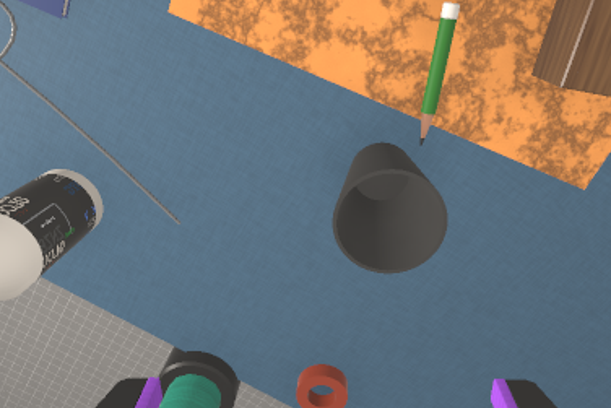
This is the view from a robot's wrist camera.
Relative to where the gripper currently aims, the marker lies 9 cm to the right and 2 cm up.
Relative to where the gripper currently aims, pixel x=109, y=26 lies 18 cm to the left and 5 cm up.
The bottle at x=8, y=244 lies roughly 34 cm from the fingertips.
Horizontally, the cup is offset from the gripper to the right.
Lining my fingers up with pixel x=421, y=330 takes a sideways move of 10 cm to the right.
